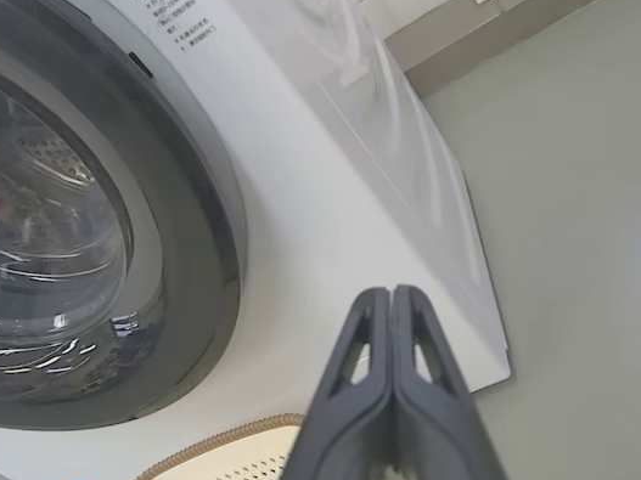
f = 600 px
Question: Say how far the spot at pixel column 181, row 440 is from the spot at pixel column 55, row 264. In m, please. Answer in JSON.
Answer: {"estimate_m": 0.238}

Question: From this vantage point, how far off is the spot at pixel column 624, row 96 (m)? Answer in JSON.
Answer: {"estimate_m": 0.813}

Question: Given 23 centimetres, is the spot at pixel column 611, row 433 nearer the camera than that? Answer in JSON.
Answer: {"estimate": false}

